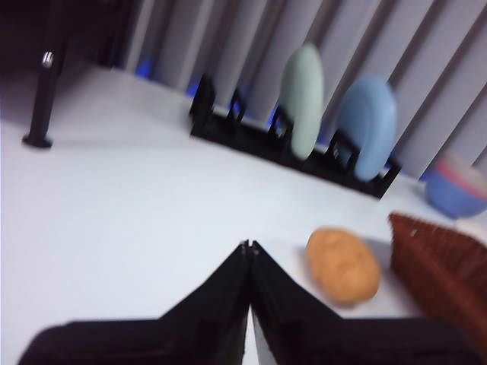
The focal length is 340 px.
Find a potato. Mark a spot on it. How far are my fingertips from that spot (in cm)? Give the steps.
Where the fingertips would meet: pixel (249, 252), depth ≈ 13.3 cm
Potato: pixel (343, 265), depth ≈ 33.0 cm
Forward = object depth − fingertip depth = 33.0 − 13.3 = 19.7 cm
Right of the fingertips ≈ 9.0 cm
Down from the fingertips ≈ 5.1 cm
Straight-line distance = √(forward² + right² + down²) = √(19.7² + 9.0² + 5.1²) = 22.3 cm
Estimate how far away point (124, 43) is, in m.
0.697
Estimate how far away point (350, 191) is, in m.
0.670
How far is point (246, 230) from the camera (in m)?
0.406
